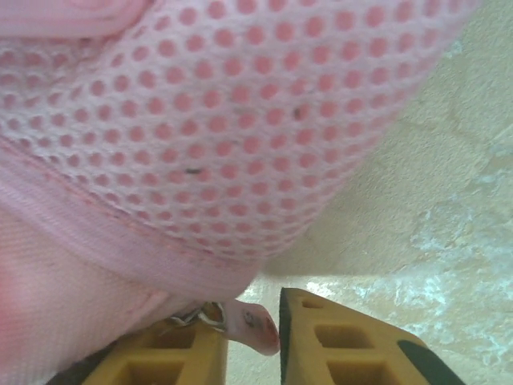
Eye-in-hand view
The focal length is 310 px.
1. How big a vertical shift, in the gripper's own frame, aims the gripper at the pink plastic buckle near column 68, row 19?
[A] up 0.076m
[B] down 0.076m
A
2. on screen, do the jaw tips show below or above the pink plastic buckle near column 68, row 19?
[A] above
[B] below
B
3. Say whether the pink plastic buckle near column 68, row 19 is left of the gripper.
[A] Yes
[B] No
A
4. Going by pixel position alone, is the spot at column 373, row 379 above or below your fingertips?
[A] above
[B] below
B
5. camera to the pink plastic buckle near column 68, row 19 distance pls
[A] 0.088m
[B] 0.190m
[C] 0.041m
C
